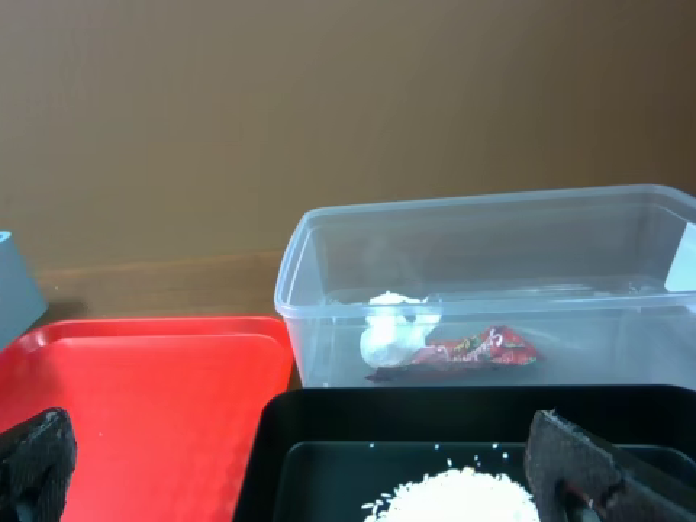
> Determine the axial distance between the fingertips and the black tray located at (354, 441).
169 millimetres
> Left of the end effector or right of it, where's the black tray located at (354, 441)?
Right
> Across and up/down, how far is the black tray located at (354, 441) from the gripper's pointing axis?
Right 36 millimetres, down 174 millimetres
